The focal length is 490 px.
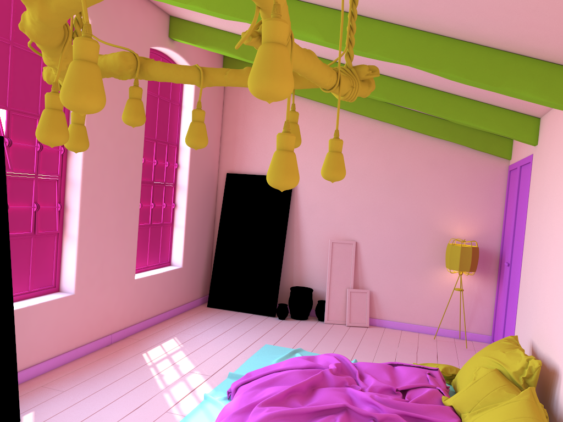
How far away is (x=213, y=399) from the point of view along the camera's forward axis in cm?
437

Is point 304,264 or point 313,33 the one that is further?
point 304,264

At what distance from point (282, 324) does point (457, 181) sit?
3.32 metres

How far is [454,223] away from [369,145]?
1.72 meters

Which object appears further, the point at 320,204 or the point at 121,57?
the point at 320,204

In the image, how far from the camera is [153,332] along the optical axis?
6327 mm

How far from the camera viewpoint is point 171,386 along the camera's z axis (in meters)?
4.68

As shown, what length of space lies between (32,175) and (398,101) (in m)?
3.93

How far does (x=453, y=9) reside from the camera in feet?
10.3

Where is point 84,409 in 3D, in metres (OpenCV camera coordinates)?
(-1.64, 1.61, 4.07)

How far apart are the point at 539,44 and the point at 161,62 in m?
2.52

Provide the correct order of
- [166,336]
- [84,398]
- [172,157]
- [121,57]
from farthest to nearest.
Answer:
[172,157]
[166,336]
[84,398]
[121,57]

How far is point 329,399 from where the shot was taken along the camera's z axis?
3679 mm

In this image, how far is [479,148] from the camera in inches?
273

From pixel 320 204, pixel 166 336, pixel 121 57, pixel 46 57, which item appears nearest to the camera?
pixel 46 57

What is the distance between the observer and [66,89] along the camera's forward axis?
1.10 metres

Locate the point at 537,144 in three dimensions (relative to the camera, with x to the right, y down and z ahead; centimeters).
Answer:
(270, -77, 515)

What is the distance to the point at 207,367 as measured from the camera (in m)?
5.24

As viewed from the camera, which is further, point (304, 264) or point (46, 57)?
point (304, 264)

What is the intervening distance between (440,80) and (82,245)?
13.5ft

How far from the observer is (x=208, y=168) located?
25.8 feet

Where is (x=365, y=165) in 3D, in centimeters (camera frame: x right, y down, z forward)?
(130, -80, 753)

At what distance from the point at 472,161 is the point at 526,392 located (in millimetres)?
4323
